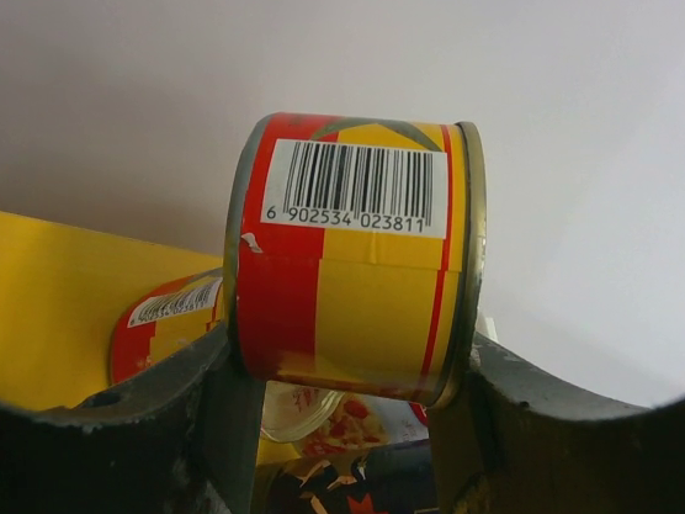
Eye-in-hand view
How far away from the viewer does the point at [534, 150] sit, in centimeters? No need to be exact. Around 32 centimeters
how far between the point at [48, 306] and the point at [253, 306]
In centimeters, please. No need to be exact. Around 7 centimeters
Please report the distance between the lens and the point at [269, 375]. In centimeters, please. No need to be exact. Around 11 centimeters
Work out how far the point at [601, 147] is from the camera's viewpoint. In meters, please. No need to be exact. Around 0.32 meters
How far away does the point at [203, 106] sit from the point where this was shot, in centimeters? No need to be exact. Around 30 centimeters
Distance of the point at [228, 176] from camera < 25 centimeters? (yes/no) No
